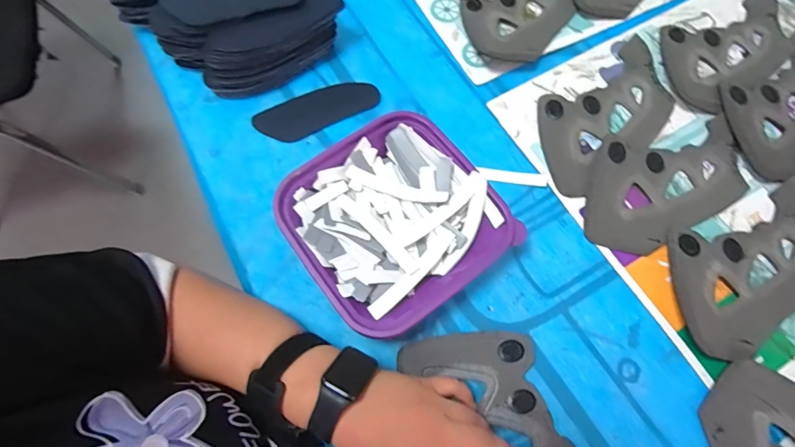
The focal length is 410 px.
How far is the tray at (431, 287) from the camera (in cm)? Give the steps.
Edge pixels: (317, 284), (471, 163)
True size: about 19.0 cm
Apparent size = sqrt((471 - 317)^2 + (284 - 163)^2) = 196 px
Distance = focal length * true size / apparent size = 410 * 19.0 / 196 = 39.7 cm
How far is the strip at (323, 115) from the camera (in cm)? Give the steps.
Edge pixels: (261, 133), (374, 85)
True size: about 13.7 cm
Apparent size = sqrt((374 - 261)^2 + (133 - 85)^2) = 123 px
Distance = focal length * true size / apparent size = 410 * 13.7 / 123 = 45.7 cm
